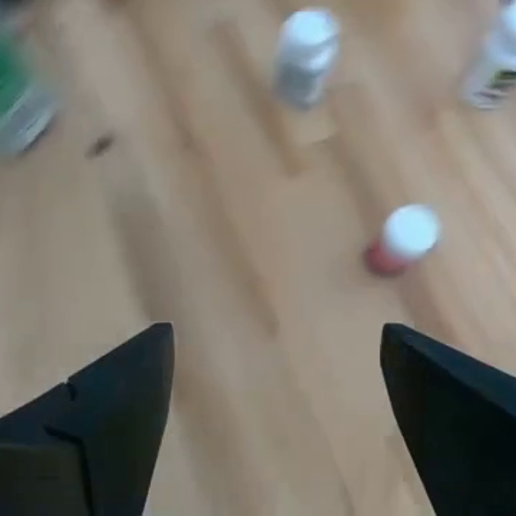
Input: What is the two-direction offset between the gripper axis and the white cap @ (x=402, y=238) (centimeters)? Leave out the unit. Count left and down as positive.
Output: (-11, 5)
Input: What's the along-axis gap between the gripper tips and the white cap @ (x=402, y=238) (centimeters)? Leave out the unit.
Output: 24
